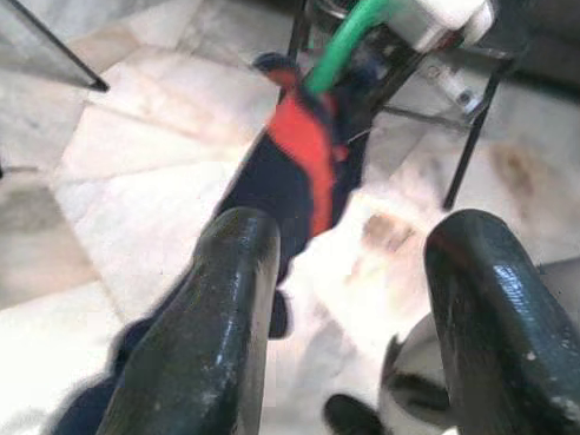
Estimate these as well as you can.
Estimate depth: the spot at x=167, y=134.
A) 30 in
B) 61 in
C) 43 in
C
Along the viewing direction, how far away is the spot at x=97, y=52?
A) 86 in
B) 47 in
B
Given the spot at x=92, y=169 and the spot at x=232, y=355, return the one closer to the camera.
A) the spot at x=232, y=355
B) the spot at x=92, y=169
A
